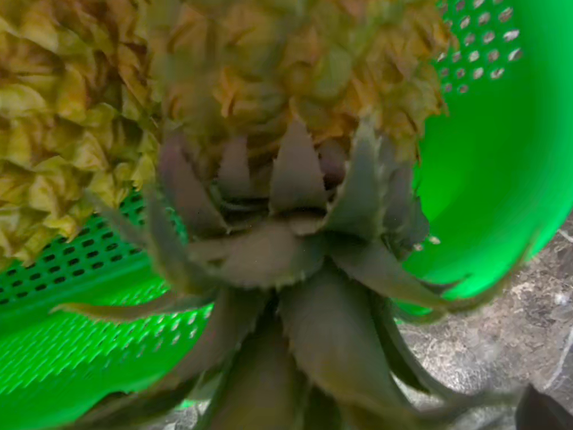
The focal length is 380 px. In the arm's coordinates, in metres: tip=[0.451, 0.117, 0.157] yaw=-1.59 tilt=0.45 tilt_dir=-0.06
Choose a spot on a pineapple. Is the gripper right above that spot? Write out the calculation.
Pineapple: at (291, 8)
Spot straight below the gripper: (322, 278)
Error right in the image ≈ -0.009 m
Error up in the image ≈ 0.094 m
Image right, in the arm's axes = (cos(yaw), sin(yaw)) = (cos(-1.59), sin(-1.59)) = (-0.019, -1.000)
Image up, in the arm's axes = (-sin(yaw), cos(yaw)) = (1.000, -0.019)
Move = error right × image right + error up × image up = -0.009 × (-0.019, -1.000) + 0.094 × (1.000, -0.019) = (0.094, 0.007) m
Goal = tip + move = (0.451, 0.117) + (0.094, 0.007) = (0.545, 0.124) m
Distance to move = √(0.094² + 0.007²) = 0.094 m
Lined up (within 0.02 m)? 0.094 ≥ 0.02, so no
